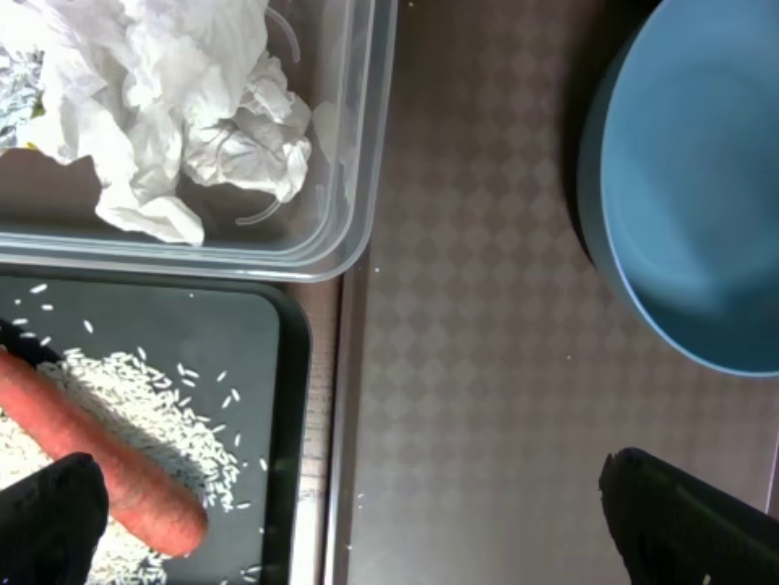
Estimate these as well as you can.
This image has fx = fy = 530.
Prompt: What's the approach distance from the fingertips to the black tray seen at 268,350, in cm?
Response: 15

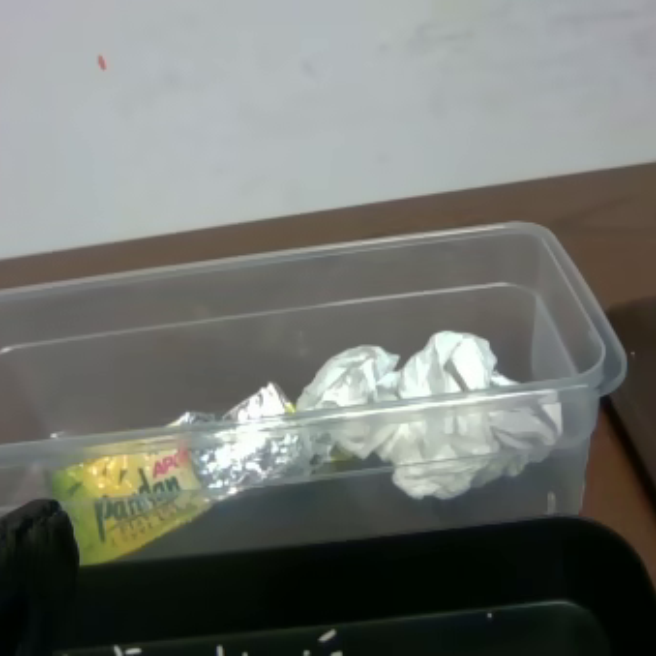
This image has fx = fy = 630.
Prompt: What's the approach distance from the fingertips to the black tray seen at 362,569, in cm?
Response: 10

